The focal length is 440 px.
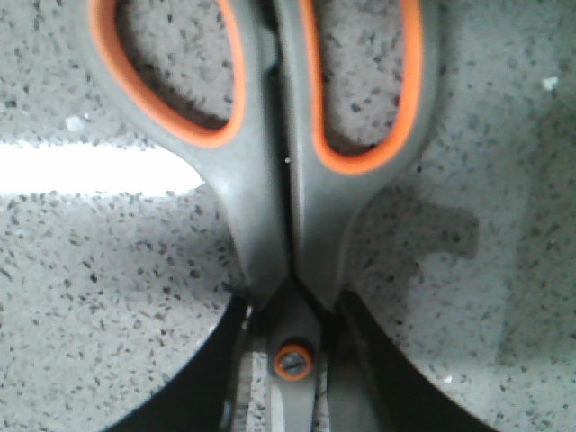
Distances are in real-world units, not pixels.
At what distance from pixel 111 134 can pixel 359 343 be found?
0.08m

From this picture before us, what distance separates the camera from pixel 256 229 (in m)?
0.11

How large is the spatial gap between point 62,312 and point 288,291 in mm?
67

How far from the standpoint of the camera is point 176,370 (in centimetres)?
13.3

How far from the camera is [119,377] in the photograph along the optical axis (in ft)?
0.44

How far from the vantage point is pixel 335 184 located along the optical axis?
10.6 cm

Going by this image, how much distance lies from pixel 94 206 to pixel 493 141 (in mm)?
104

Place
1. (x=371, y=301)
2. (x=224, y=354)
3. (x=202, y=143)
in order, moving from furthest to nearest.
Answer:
(x=371, y=301) > (x=202, y=143) > (x=224, y=354)

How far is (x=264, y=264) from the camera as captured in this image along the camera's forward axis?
113mm

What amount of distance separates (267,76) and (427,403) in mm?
72

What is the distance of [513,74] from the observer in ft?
0.35

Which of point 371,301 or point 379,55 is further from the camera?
point 371,301

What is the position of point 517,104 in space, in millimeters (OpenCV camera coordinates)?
(56, -24, 108)

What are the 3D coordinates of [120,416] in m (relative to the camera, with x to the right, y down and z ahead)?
(-0.051, 0.065, 0.139)

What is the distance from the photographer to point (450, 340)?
12.7 cm

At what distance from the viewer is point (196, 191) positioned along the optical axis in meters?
0.12

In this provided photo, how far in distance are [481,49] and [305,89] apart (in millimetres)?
42

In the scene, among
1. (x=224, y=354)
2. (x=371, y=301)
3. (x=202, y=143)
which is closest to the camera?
(x=224, y=354)

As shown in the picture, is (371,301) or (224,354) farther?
(371,301)

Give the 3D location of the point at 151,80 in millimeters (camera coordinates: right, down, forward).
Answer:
(-33, -30, 108)

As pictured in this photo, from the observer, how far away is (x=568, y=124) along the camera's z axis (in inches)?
4.28

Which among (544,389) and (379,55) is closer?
(379,55)

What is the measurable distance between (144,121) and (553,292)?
0.380 feet
